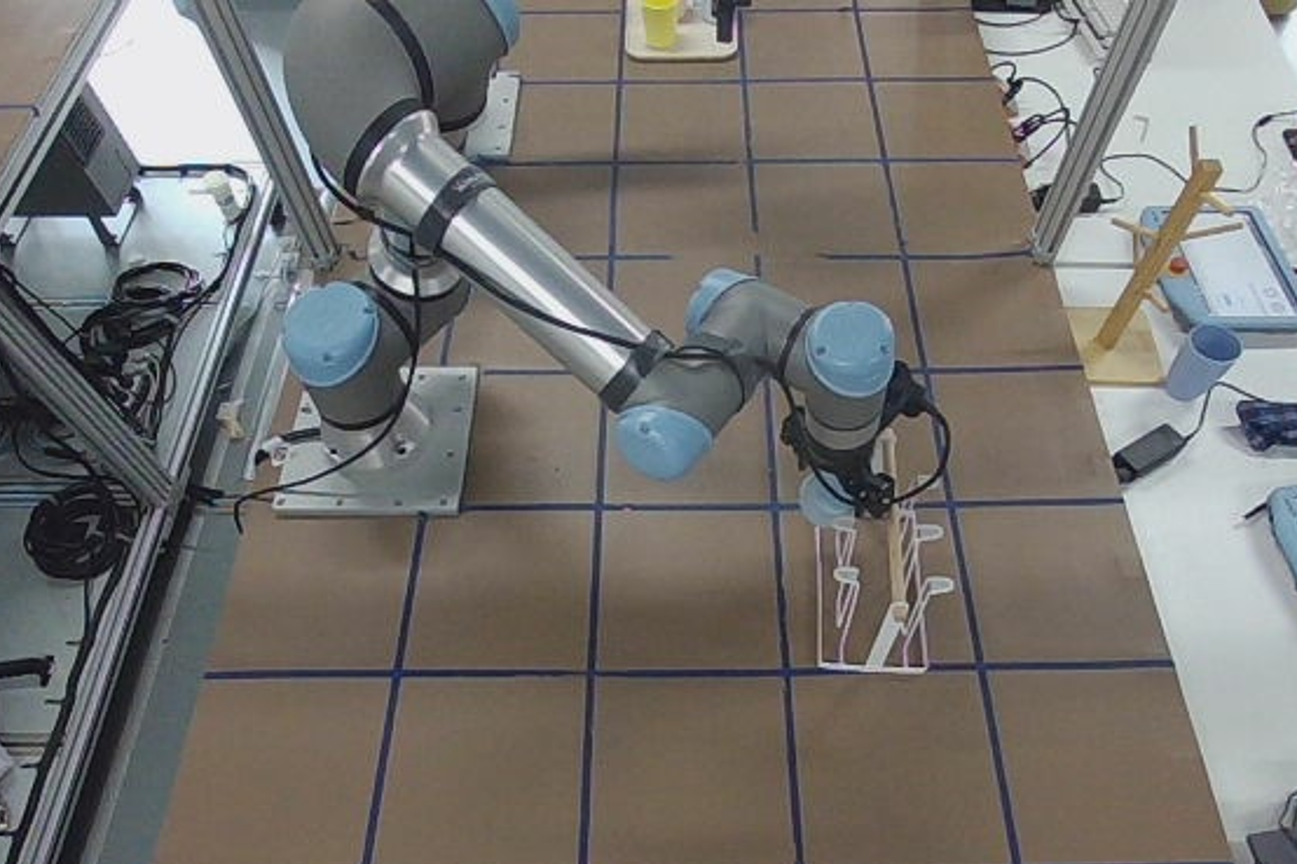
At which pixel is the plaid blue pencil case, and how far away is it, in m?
(1293, 424), 1.292 m
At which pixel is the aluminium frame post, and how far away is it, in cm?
(1131, 50), 110.4 cm
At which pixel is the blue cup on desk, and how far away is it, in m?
(1209, 352), 1.301 m
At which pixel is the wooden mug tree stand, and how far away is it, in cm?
(1127, 340), 140.1 cm
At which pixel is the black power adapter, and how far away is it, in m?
(1145, 453), 1.285 m
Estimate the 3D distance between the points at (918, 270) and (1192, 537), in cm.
57.9
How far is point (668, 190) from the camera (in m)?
1.50
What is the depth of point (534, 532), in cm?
116.1
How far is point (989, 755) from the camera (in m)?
1.01
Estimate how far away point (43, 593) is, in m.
1.86
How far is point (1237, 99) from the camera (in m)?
1.74
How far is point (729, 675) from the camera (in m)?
1.06
